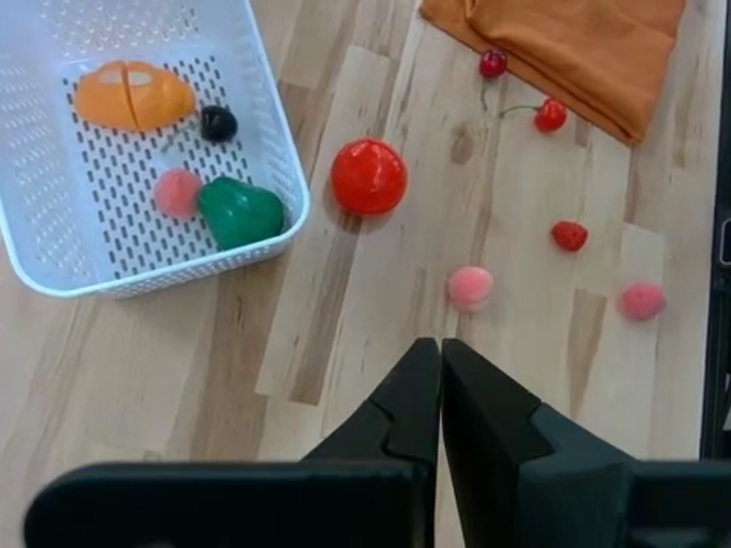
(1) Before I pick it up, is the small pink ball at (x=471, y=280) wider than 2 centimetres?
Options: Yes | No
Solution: Yes
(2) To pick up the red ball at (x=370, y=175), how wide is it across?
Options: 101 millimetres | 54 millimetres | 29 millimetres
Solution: 54 millimetres
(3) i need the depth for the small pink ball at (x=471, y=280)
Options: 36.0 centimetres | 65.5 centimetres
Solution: 36.0 centimetres
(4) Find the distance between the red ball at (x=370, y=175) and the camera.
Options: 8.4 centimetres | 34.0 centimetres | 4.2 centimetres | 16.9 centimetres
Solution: 34.0 centimetres
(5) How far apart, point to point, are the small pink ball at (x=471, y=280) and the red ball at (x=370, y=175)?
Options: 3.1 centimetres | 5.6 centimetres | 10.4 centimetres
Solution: 10.4 centimetres
